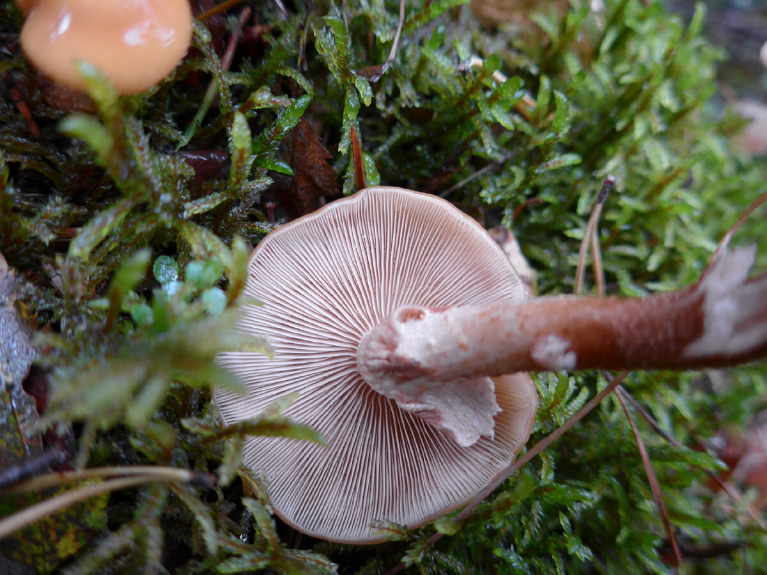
Which is the more faraway one, the surface at column 200, row 53 or the surface at column 742, row 470? Answer: The surface at column 742, row 470
Please tell me whether the surface at column 372, row 7 or the surface at column 501, row 2 is farther from the camera. Answer: The surface at column 501, row 2
At what distance from the camera does the wet mushroom cap located at column 327, row 380 appear? Answer: 74 mm
I'd like the distance from the camera to the dead brown leaf located at column 309, row 171. Answer: 82 mm
What distance is there between the wet mushroom cap located at column 327, row 380 and the dead brown leaf located at column 309, row 171? Answer: 30 mm
